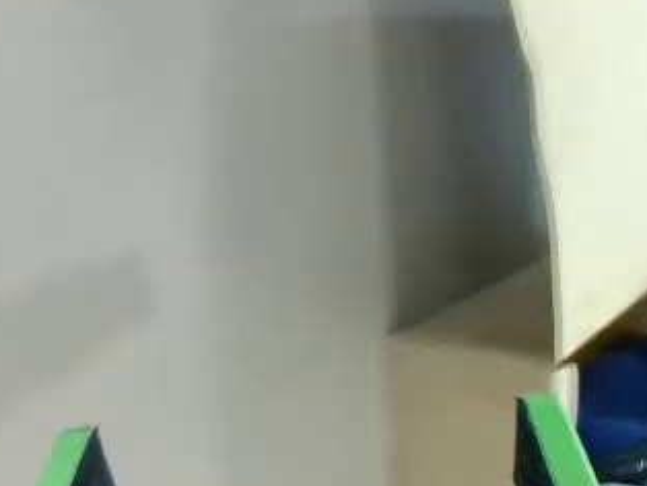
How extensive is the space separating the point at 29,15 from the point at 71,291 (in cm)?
8.3

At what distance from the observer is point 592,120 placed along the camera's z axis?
0.302 meters

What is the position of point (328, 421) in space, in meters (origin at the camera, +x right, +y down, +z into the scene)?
(0.002, 0.075, 0.306)

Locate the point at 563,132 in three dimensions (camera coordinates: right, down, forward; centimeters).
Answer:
(9.4, -4.2, 27.9)

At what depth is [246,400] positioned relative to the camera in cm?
27.1

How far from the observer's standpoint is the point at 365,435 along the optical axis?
326 millimetres

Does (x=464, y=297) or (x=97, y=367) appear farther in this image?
(x=464, y=297)

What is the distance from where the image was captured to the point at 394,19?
32.0 cm

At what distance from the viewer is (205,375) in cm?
25.5

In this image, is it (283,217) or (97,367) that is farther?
(283,217)

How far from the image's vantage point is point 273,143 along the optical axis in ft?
0.892

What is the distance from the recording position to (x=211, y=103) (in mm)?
249

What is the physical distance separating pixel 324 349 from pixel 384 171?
0.081m

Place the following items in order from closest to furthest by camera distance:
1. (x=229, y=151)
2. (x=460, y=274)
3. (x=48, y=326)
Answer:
(x=48, y=326), (x=229, y=151), (x=460, y=274)

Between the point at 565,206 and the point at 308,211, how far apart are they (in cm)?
9.9

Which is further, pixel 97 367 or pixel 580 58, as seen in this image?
pixel 580 58

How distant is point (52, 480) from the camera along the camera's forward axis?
12.8 cm

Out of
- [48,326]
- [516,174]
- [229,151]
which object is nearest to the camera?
[48,326]

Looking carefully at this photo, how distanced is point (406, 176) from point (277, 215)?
0.082 meters

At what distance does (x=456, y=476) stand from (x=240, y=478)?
10.4 cm

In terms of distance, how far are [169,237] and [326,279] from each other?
0.080 meters

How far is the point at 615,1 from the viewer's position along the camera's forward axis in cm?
35.6

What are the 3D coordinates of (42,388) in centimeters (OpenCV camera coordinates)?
(-8.3, 4.3, 20.8)
